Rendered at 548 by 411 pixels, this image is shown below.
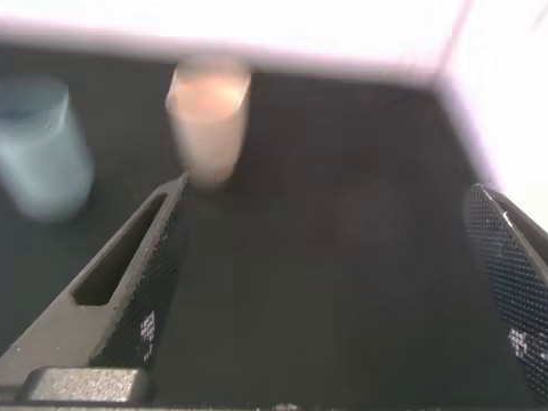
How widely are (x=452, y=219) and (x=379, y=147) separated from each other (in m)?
0.131

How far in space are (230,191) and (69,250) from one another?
0.158m

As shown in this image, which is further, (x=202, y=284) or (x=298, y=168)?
(x=298, y=168)

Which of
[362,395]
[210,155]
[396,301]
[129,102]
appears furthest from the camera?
[129,102]

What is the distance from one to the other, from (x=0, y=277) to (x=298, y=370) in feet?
0.842

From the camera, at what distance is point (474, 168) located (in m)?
0.456

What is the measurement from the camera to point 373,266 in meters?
0.348

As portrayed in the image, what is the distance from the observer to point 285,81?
56.3 centimetres

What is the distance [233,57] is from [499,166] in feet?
1.435

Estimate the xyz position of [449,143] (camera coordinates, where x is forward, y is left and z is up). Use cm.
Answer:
(48.7, -23.9, 8.5)

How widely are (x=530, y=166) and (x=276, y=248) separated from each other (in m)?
0.368

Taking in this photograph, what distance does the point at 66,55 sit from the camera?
0.564 m

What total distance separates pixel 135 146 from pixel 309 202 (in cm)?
21.1

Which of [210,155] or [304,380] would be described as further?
[210,155]

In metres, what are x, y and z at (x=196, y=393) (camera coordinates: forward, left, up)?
(0.270, 0.055, -0.136)

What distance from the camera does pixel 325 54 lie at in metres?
0.645

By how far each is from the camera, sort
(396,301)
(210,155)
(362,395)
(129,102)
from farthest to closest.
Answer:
1. (129,102)
2. (210,155)
3. (396,301)
4. (362,395)

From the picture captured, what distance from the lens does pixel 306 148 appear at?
457 mm

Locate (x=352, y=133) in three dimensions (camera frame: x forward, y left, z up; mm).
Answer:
(483, -104, 95)

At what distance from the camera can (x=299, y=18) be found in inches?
24.44

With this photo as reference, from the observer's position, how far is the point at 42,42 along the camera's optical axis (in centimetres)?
58.8

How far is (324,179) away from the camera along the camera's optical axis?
422 mm

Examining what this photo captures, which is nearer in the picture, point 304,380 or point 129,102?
point 304,380
